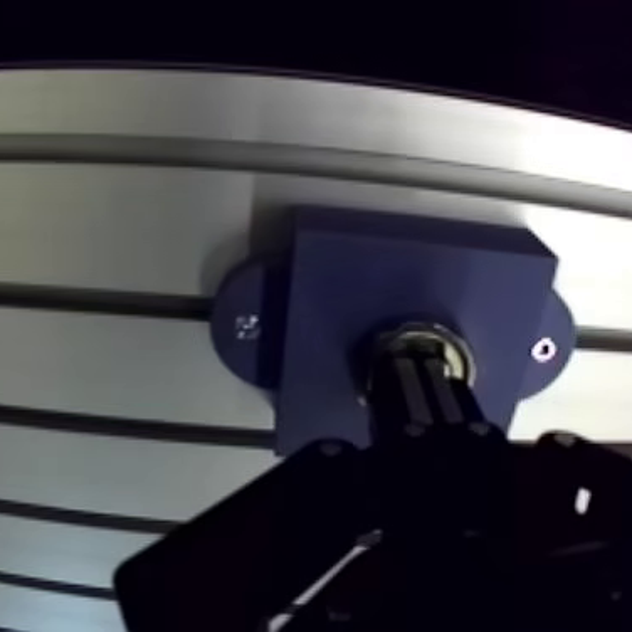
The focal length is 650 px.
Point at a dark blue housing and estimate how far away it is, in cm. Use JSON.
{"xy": [325, 320], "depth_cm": 17.8}
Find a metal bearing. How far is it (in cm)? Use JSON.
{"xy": [449, 350], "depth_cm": 17.6}
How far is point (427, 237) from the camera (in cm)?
17.4
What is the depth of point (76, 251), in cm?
19.3
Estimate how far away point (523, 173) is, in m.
0.189
